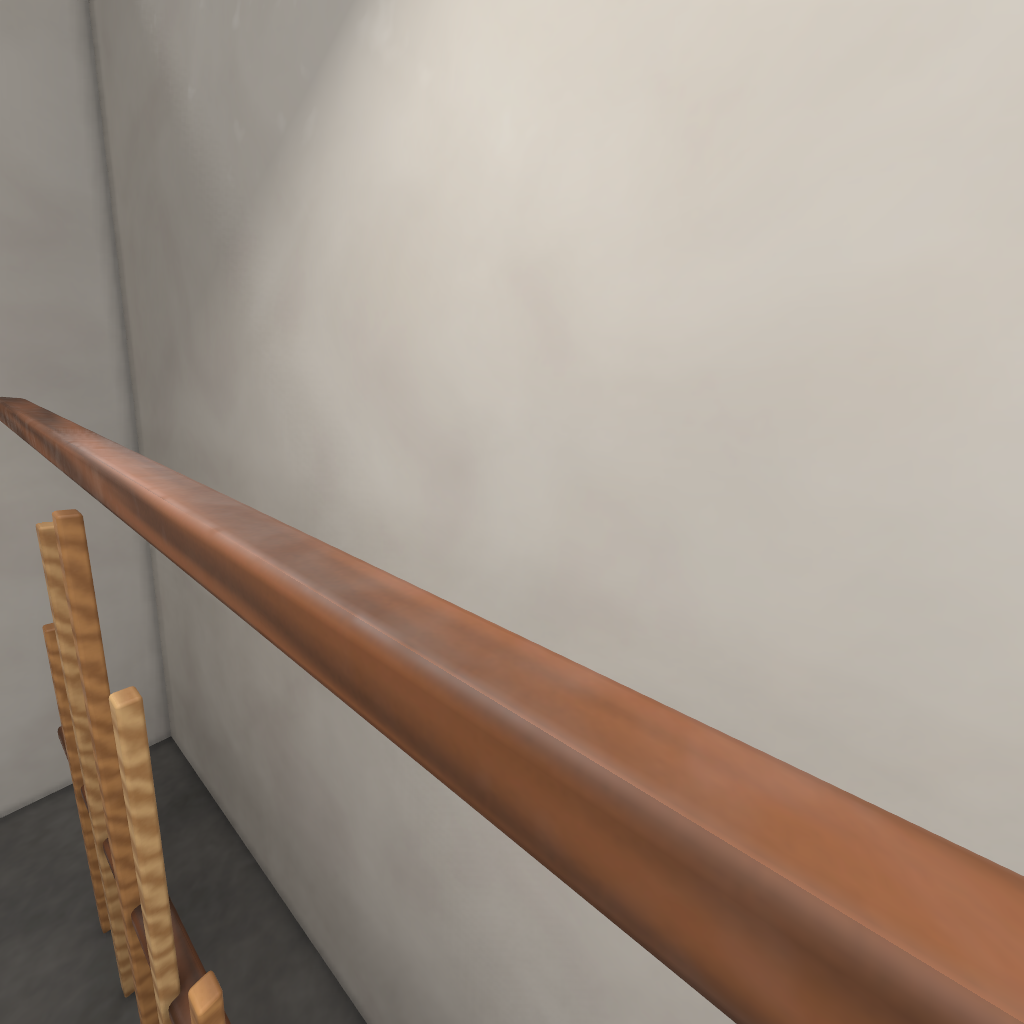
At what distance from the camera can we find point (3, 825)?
1.207m

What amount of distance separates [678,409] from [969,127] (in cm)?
23.2

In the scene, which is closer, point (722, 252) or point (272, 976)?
point (722, 252)

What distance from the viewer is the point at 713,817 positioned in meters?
0.097

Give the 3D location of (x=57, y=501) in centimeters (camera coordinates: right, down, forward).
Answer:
(-139.4, -3.2, 116.9)

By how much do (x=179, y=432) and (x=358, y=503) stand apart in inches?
31.98

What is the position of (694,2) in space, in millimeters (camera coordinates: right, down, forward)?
(149, -416, 311)

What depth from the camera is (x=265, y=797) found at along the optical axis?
1.080 metres

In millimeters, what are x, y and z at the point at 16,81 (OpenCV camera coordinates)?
(-1237, -1075, 951)

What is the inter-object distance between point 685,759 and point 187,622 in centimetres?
162.7

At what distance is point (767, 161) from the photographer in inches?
11.78

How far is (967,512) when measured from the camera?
266 mm

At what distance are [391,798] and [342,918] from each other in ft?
1.641

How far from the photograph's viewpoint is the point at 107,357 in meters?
1.185

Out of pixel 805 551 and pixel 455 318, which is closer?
pixel 805 551

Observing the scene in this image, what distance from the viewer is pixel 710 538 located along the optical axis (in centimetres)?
35.8

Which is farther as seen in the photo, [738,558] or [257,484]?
[257,484]

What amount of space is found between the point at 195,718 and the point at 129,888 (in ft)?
2.624

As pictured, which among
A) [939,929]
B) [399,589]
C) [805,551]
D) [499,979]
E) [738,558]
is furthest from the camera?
[499,979]

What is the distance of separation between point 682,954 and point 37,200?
1.857 meters

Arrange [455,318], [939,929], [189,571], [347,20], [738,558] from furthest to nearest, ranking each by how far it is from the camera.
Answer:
[347,20]
[455,318]
[738,558]
[189,571]
[939,929]

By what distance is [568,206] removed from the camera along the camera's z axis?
0.389 meters

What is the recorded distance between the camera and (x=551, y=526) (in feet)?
1.478
